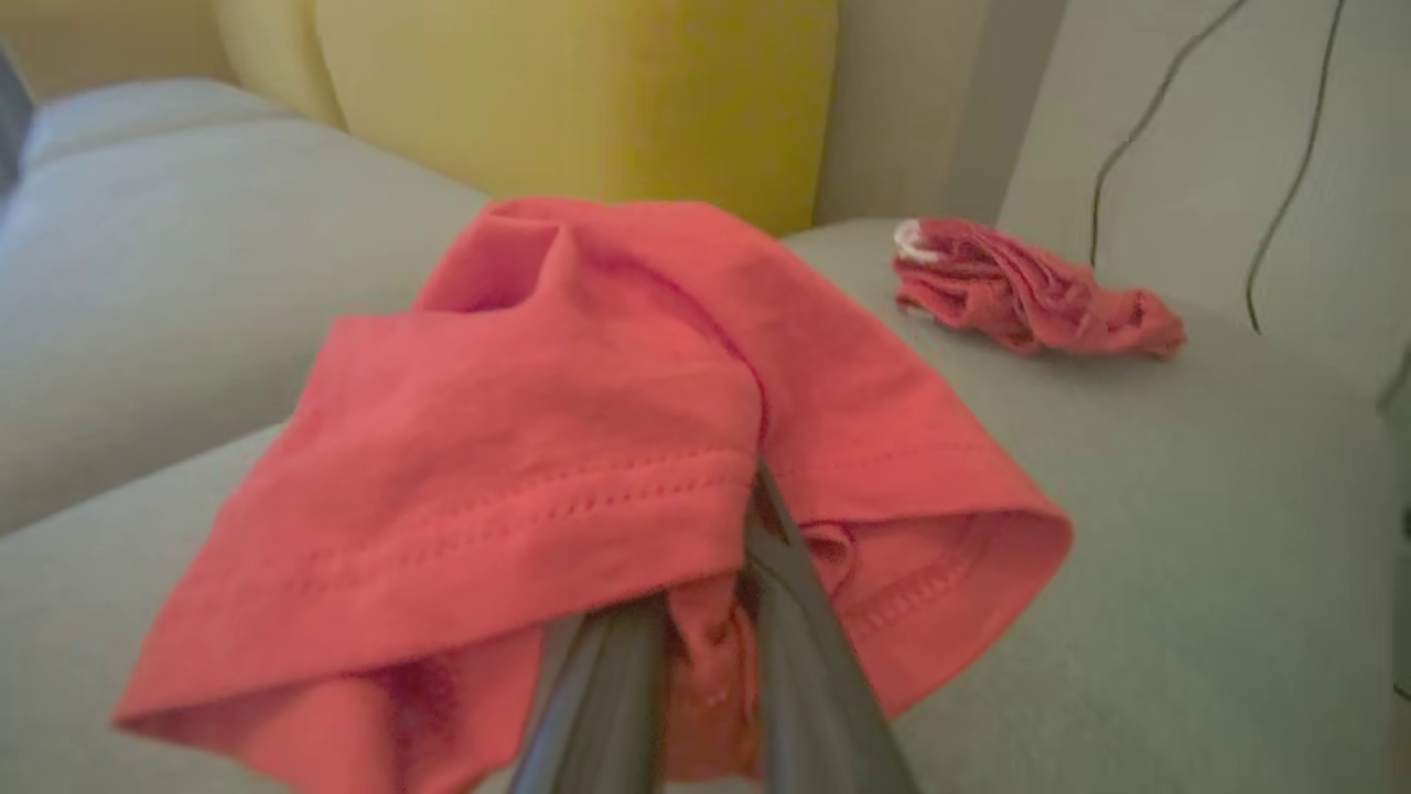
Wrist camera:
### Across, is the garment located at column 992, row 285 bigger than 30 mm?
Yes.

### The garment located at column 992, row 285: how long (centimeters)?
I make the garment located at column 992, row 285 about 20.1 cm.

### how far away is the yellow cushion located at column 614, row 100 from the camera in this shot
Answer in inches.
21.5 in, roughly.

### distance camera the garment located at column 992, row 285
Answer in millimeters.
About 345 mm.

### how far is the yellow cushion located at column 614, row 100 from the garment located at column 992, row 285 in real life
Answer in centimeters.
I get 42.0 cm.

